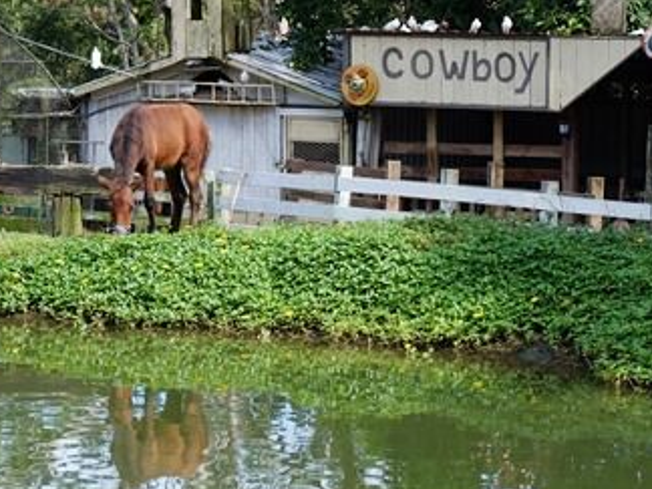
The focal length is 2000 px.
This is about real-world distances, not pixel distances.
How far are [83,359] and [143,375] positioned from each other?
1.09m

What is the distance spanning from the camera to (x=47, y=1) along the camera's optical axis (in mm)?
43522

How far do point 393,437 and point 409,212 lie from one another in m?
9.51

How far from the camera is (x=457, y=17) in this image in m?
30.4

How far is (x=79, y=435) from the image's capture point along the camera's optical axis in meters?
14.7

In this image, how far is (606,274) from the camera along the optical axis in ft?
61.4

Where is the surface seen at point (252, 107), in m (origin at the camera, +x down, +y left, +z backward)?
(-1.99, 1.07, -28.96)

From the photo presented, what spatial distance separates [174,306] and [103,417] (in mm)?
4753

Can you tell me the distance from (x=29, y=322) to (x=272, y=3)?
21572 mm

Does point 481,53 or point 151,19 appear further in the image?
point 151,19

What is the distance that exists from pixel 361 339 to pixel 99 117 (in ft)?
39.8

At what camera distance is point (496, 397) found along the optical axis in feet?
55.4

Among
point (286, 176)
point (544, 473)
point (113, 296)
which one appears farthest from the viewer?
point (286, 176)

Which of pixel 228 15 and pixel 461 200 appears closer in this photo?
pixel 461 200

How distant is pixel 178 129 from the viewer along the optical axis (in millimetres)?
23194

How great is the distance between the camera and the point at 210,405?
53.0 ft

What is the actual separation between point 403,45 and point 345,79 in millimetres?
966

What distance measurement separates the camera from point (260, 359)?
18773 millimetres

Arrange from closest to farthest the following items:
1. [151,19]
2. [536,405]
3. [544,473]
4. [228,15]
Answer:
[544,473] < [536,405] < [228,15] < [151,19]

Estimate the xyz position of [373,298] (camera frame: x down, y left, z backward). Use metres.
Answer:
(0.53, -0.47, -19.73)

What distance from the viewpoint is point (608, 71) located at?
25.2m

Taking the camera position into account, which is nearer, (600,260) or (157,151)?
(600,260)

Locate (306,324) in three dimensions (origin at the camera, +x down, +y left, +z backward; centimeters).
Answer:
(80, 19, -1986)
